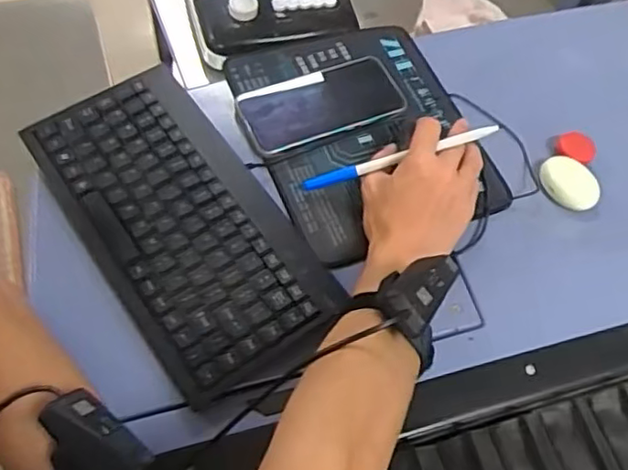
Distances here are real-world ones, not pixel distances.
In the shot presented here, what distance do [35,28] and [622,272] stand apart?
2.815ft

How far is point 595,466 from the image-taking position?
49.1cm

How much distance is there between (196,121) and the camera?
0.558 metres

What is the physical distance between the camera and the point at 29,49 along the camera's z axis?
0.924m

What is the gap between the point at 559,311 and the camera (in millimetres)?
541

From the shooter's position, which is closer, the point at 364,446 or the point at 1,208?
the point at 364,446

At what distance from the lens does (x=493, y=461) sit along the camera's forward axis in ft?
1.576

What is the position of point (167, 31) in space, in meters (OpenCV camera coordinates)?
(-0.254, -0.351, 1.079)

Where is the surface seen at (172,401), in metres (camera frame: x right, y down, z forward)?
(-0.105, 0.124, 0.465)

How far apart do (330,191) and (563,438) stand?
11.07 inches

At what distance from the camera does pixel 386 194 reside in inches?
20.54

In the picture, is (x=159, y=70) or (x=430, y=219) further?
(x=159, y=70)

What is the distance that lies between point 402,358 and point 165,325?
0.618 feet

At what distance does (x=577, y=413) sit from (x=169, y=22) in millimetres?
897

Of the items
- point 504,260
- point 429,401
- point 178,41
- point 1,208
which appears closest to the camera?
point 429,401

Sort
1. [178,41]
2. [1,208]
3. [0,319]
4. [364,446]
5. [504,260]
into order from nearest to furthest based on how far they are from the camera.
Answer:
1. [364,446]
2. [0,319]
3. [504,260]
4. [1,208]
5. [178,41]

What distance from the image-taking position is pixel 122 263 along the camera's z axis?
1.630 feet

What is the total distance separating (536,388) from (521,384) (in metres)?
0.013

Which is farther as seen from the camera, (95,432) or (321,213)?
(321,213)

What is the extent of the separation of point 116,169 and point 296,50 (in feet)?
0.796

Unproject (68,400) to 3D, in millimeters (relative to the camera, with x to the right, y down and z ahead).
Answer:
(-148, 100, 377)

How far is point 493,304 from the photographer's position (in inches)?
21.06

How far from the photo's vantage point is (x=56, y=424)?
364 millimetres
